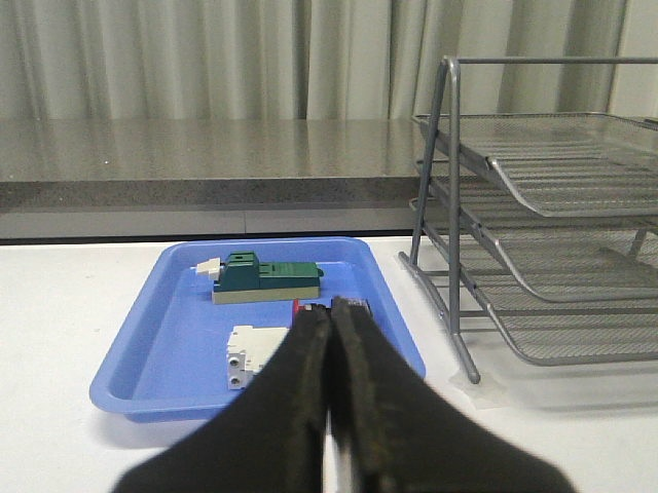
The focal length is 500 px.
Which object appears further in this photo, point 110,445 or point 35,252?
point 35,252

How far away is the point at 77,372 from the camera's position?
45.7cm

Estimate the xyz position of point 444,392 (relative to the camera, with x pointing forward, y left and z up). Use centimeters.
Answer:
(43.2, -9.8, -14.4)

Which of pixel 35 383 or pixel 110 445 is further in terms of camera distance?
pixel 35 383

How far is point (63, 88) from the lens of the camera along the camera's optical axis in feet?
4.21

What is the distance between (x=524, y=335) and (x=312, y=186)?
0.38 meters

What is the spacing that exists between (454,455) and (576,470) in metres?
0.36

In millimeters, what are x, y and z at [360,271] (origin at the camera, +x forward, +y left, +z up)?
(625, -38, -60)

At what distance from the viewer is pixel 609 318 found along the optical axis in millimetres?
496

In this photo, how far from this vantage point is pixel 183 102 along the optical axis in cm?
130.4

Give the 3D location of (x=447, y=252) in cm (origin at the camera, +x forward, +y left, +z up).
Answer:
(53.3, -12.5, -3.0)

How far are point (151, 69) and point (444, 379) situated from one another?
1.12 metres

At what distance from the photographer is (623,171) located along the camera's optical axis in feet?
1.64

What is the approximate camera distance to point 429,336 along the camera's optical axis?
517 millimetres

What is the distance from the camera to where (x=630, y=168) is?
0.51 metres

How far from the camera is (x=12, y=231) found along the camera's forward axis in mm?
735

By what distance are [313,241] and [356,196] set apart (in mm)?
123

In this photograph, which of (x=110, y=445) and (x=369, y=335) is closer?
(x=369, y=335)

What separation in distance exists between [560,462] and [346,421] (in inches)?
13.72

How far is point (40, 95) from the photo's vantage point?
1285 millimetres

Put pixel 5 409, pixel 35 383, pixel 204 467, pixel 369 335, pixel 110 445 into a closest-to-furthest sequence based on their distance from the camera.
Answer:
pixel 204 467
pixel 369 335
pixel 110 445
pixel 5 409
pixel 35 383

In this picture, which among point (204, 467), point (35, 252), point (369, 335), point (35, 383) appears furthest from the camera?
point (35, 252)

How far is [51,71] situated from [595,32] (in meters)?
1.32
